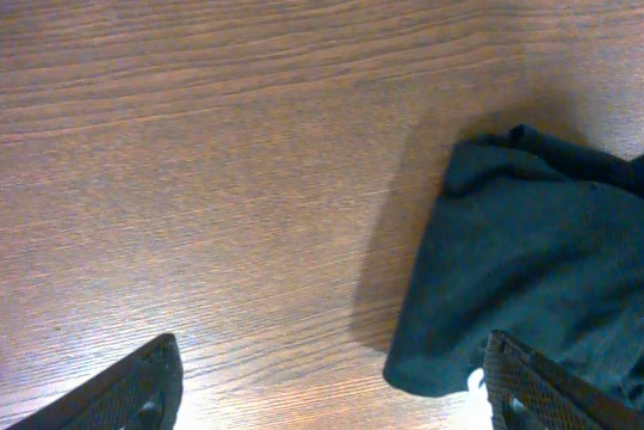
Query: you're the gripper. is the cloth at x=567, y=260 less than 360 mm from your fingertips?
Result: Yes.
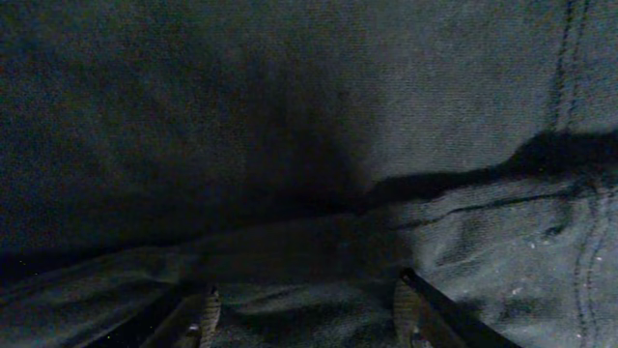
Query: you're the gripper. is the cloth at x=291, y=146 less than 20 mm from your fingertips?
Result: No.
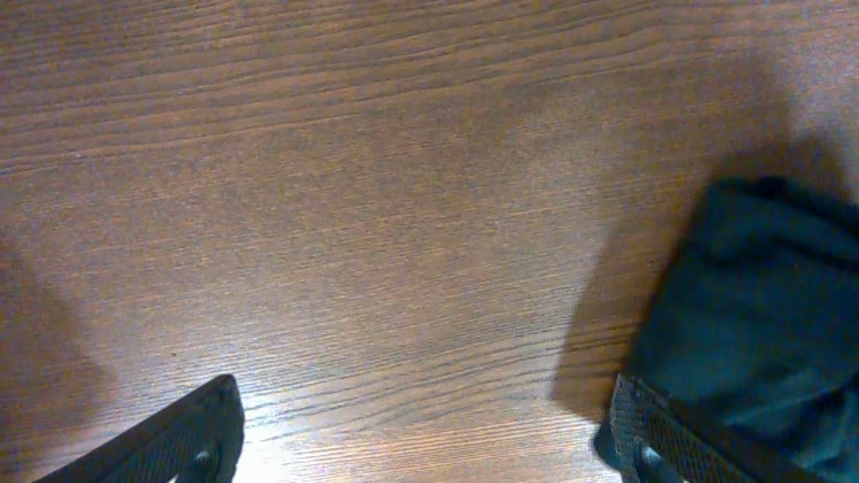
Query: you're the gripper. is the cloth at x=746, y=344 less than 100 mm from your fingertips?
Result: No.
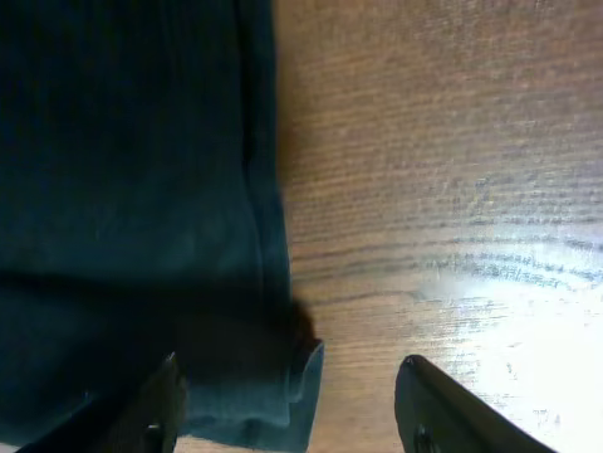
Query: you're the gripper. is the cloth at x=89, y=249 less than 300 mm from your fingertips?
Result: Yes.
